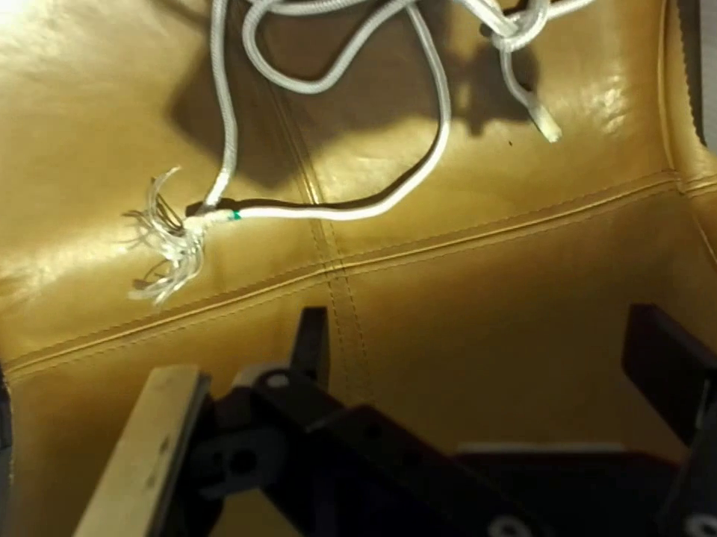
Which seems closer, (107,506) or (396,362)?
(107,506)

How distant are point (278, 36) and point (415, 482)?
0.257m

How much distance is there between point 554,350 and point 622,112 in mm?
143

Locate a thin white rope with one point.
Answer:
[337, 213]

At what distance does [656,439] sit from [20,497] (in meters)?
0.320

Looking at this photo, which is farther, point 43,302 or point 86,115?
point 43,302

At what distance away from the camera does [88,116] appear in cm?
29.3

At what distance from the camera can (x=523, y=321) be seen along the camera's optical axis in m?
0.299

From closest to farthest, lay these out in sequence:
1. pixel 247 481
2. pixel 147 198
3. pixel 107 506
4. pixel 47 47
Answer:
pixel 107 506, pixel 247 481, pixel 47 47, pixel 147 198

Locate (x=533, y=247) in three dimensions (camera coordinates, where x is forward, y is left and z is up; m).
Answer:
(0.323, -0.105, 0.013)

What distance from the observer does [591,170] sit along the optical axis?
31.8cm

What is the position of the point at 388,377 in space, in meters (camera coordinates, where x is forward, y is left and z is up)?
(0.302, -0.016, -0.060)

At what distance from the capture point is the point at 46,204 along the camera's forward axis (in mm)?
312

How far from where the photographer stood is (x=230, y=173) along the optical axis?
1.041ft

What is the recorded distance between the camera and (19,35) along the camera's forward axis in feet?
0.877

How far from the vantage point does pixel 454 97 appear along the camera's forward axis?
11.87 inches

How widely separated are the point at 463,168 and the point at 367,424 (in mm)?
252

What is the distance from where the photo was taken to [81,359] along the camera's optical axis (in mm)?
337
